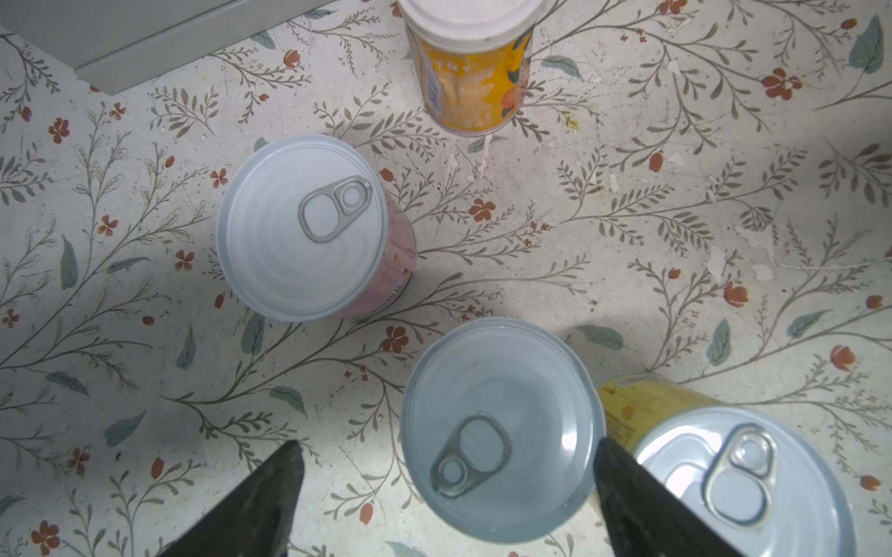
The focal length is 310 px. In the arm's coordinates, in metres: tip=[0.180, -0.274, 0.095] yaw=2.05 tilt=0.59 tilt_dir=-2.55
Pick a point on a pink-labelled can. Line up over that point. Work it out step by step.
Pink-labelled can: pixel (314, 230)
Spot straight below the gripper: (449, 430)
Error right in the image ≈ -0.057 m
Error up in the image ≈ 0.075 m
Image right, in the arm's axes = (cos(yaw), sin(yaw)) = (cos(2.05), sin(2.05)) = (-0.461, 0.887)
Image up, in the arm's axes = (-sin(yaw), cos(yaw)) = (-0.887, -0.461)
Move = error right × image right + error up × image up = -0.057 × (-0.461, 0.887) + 0.075 × (-0.887, -0.461) = (-0.040, -0.085) m
Goal = tip + move = (0.180, -0.274) + (-0.040, -0.085) = (0.140, -0.359) m
Distance to move = √((-0.040)² + (-0.085)²) = 0.094 m
Lined up to begin with (within 0.02 m)? 0.094 ≥ 0.02, so no
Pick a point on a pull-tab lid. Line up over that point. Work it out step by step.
Pull-tab lid: pixel (503, 412)
Spot straight below the gripper: (449, 430)
Error right in the image ≈ 0.020 m
Error up in the image ≈ 0.006 m
Image right, in the arm's axes = (cos(yaw), sin(yaw)) = (cos(2.05), sin(2.05)) = (-0.461, 0.887)
Image up, in the arm's axes = (-sin(yaw), cos(yaw)) = (-0.887, -0.461)
Move = error right × image right + error up × image up = 0.020 × (-0.461, 0.887) + 0.006 × (-0.887, -0.461) = (-0.015, 0.015) m
Goal = tip + move = (0.180, -0.274) + (-0.015, 0.015) = (0.165, -0.259) m
Distance to move = √((-0.015)² + 0.015²) = 0.021 m
Lined up to begin with (within 0.02 m)? 0.021 ≥ 0.02, so no
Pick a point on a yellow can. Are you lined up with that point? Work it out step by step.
Yellow can: pixel (468, 37)
Spot straight below the gripper: (449, 430)
Error right in the image ≈ 0.010 m
Error up in the image ≈ 0.140 m
Image right, in the arm's axes = (cos(yaw), sin(yaw)) = (cos(2.05), sin(2.05)) = (-0.461, 0.887)
Image up, in the arm's axes = (-sin(yaw), cos(yaw)) = (-0.887, -0.461)
Move = error right × image right + error up × image up = 0.010 × (-0.461, 0.887) + 0.140 × (-0.887, -0.461) = (-0.129, -0.056) m
Goal = tip + move = (0.180, -0.274) + (-0.129, -0.056) = (0.051, -0.330) m
Distance to move = √((-0.129)² + (-0.056)²) = 0.141 m
Lined up (within 0.02 m)? 0.141 ≥ 0.02, so no
